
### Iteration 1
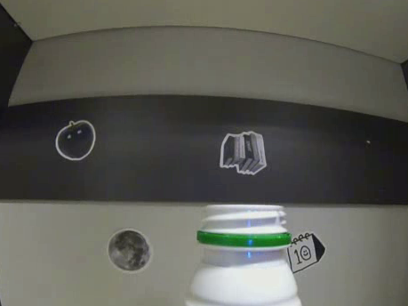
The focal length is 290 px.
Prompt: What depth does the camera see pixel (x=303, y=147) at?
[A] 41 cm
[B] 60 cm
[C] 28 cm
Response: C


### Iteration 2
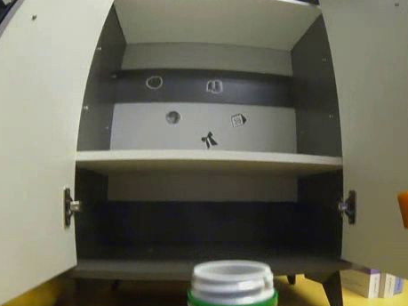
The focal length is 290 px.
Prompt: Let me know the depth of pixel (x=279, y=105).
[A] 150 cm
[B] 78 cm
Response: B


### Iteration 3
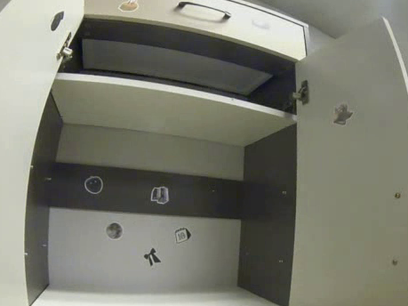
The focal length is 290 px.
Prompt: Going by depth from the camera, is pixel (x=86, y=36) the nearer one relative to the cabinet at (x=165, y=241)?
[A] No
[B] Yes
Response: B

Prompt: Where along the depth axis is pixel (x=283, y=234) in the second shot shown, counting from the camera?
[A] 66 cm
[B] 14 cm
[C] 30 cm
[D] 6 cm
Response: A

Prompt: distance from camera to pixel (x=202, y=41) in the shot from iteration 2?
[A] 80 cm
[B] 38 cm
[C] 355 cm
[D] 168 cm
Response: A

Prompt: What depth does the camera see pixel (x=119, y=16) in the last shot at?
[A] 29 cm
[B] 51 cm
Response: B

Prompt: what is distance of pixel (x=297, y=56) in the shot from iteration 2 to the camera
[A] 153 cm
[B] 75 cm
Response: B

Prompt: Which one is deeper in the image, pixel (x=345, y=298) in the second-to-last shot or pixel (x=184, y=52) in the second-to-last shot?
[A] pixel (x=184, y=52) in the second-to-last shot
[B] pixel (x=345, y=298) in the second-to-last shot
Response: A

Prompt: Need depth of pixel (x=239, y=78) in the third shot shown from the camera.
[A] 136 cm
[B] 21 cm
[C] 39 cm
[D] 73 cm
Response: D

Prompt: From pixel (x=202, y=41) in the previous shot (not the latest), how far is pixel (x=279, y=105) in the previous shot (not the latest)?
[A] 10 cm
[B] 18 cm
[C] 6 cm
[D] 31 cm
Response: D

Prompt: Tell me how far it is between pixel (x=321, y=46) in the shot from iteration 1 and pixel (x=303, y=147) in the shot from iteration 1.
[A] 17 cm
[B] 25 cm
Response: A

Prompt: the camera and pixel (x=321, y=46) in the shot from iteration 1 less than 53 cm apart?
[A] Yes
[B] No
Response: A

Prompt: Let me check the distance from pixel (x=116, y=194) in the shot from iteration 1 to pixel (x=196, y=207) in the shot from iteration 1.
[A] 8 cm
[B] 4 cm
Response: A

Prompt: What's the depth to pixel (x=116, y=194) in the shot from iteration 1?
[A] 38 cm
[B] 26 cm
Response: B

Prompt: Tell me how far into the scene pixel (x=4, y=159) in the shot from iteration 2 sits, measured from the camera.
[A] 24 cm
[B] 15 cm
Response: A

